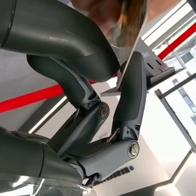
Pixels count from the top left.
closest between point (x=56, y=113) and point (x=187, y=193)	point (x=187, y=193)
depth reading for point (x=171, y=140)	13.5 ft
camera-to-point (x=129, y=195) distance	13.3 ft
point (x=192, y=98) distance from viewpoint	14.9 ft
